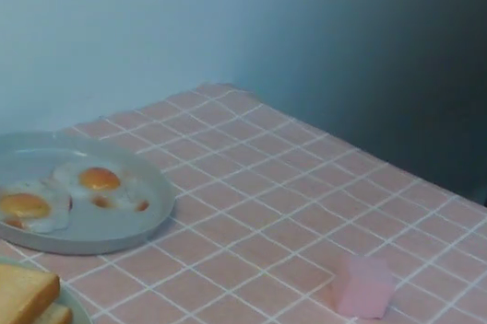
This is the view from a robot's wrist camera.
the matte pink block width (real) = 5 centimeters
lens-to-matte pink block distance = 67 centimeters
